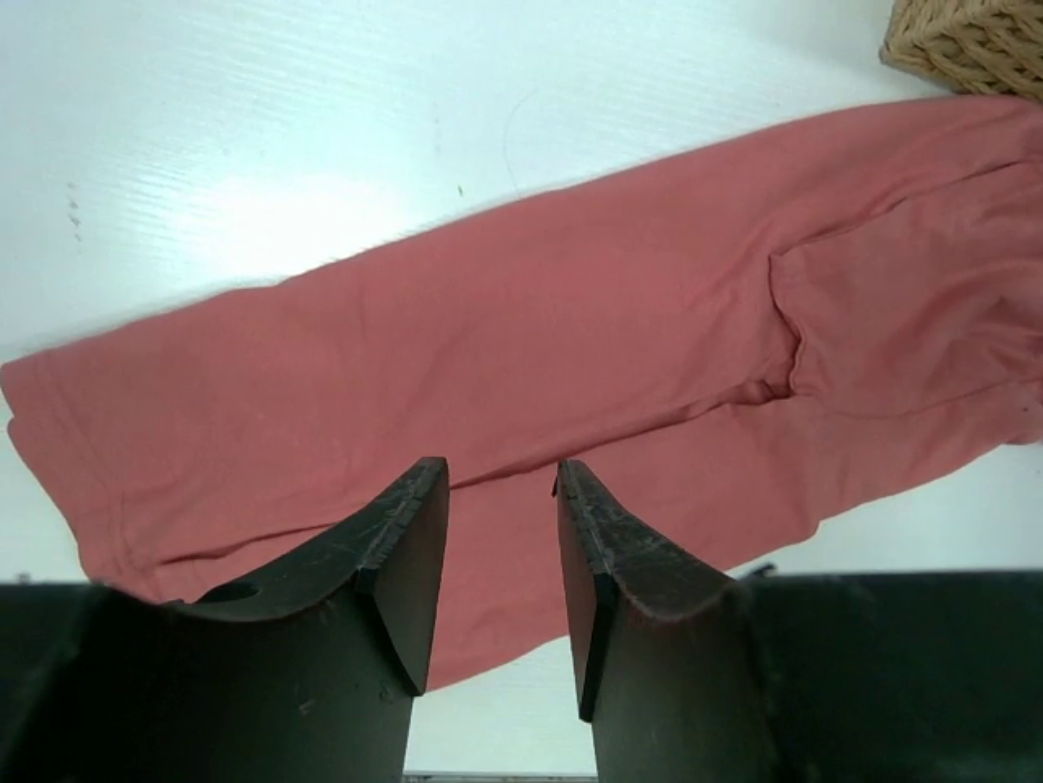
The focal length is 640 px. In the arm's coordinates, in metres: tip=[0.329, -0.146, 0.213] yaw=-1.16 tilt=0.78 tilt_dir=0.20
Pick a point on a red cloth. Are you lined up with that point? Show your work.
Red cloth: at (776, 327)
Where the gripper would land if lowered straight down: (438, 385)
Gap right in the picture ~ 0.196 m
Gap up in the picture ~ 0.030 m
Picture right, in the arm's axes = (cos(yaw), sin(yaw)) = (cos(-1.16), sin(-1.16)) = (0.399, -0.917)
Picture up, in the arm's axes = (-sin(yaw), cos(yaw)) = (0.917, 0.399)
Move = gap right * picture right + gap up * picture up = 0.196 * (0.399, -0.917) + 0.030 * (0.917, 0.399) = (0.106, -0.168) m
New position = tip + move = (0.329, -0.146) + (0.106, -0.168) = (0.435, -0.314) m
Distance to move = sqrt(0.106**2 + (-0.168)**2) = 0.199 m
Lined up (within 0.02 m)? 0.199 >= 0.02, so no
